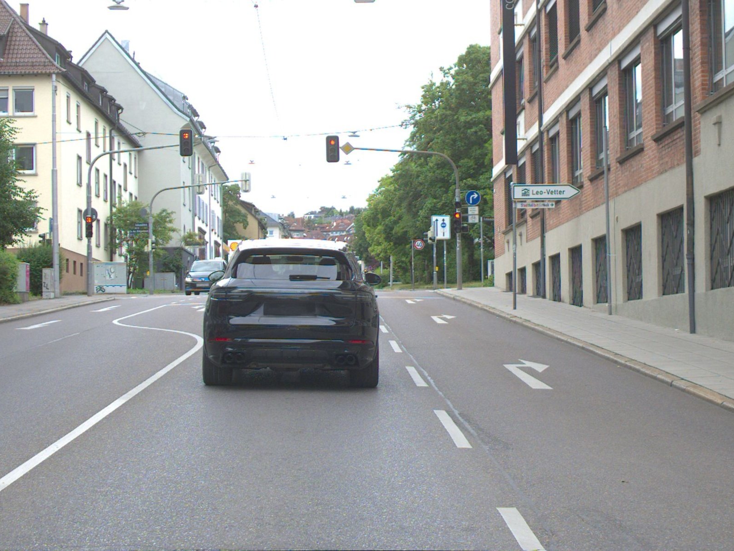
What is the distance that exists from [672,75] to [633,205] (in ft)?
14.9

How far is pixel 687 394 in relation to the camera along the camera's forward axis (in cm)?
1860

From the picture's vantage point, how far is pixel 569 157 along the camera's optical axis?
46358 mm

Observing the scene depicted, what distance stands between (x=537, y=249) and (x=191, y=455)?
41480 millimetres

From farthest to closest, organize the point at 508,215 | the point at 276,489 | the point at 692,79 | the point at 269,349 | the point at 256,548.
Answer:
1. the point at 508,215
2. the point at 692,79
3. the point at 269,349
4. the point at 276,489
5. the point at 256,548

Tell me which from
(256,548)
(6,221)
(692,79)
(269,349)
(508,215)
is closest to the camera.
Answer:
(256,548)

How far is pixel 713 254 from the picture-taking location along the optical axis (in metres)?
27.1

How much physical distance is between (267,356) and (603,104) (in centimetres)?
2393

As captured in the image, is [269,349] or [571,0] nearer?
[269,349]

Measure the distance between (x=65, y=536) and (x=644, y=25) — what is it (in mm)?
26740

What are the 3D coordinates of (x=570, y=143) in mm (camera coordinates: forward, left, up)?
(46207, -5966, 3860)

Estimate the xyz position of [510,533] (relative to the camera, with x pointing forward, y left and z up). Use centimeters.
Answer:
(874, -80, -142)

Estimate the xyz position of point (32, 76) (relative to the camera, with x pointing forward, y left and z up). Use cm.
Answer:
(7920, 1689, 998)

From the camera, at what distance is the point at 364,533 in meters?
8.58

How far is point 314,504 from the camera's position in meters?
9.54

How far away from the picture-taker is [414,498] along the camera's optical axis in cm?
984

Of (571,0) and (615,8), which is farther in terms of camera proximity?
(571,0)

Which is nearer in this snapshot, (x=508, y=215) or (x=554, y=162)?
(x=554, y=162)

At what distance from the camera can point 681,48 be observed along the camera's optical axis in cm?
3077

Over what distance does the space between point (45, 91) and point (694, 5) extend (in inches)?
2192

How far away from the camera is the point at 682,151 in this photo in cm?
2968

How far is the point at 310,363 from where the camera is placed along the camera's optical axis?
16746mm

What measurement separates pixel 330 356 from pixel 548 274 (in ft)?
112
